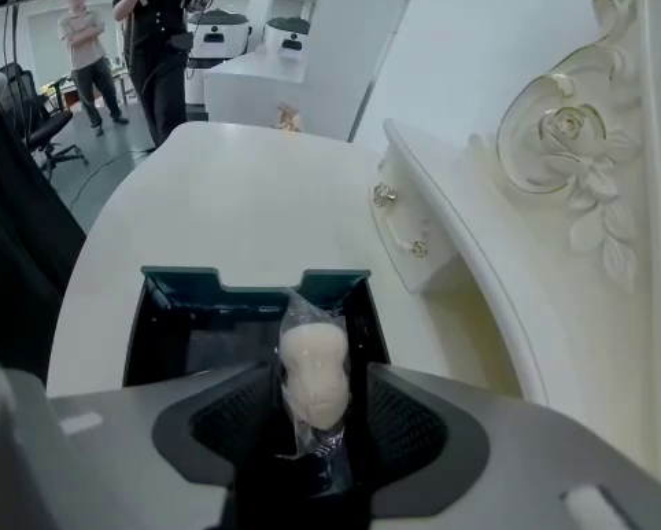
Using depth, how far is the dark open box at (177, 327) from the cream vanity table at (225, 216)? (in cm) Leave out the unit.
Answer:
12.8
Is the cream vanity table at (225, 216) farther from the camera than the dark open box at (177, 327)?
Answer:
yes
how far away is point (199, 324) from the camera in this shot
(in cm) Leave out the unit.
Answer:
13.5
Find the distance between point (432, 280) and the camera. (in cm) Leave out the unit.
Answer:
19.3
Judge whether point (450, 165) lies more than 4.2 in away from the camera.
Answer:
yes
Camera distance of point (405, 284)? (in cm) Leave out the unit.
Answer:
22.1
